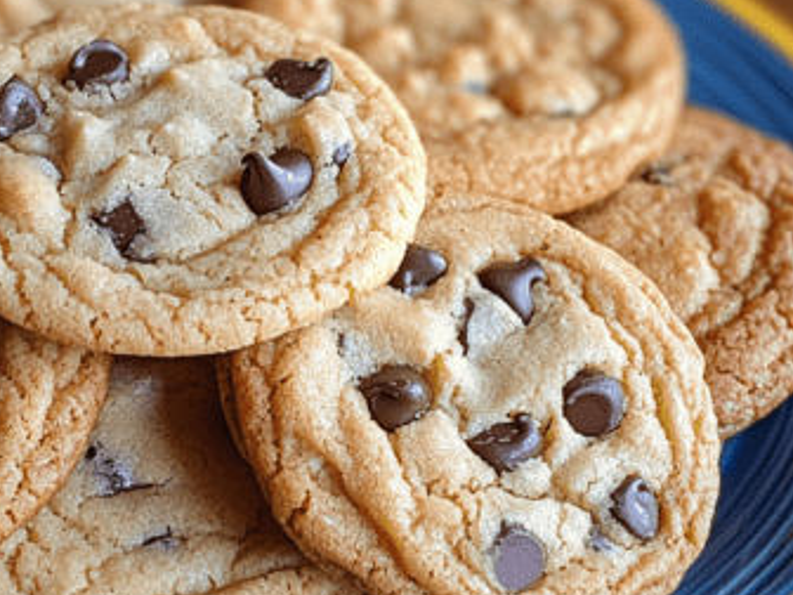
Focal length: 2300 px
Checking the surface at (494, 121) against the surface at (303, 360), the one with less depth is the surface at (303, 360).
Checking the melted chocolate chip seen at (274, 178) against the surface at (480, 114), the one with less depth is the melted chocolate chip seen at (274, 178).
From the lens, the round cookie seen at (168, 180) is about 359 millimeters away.
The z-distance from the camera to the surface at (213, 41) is 382 millimeters.
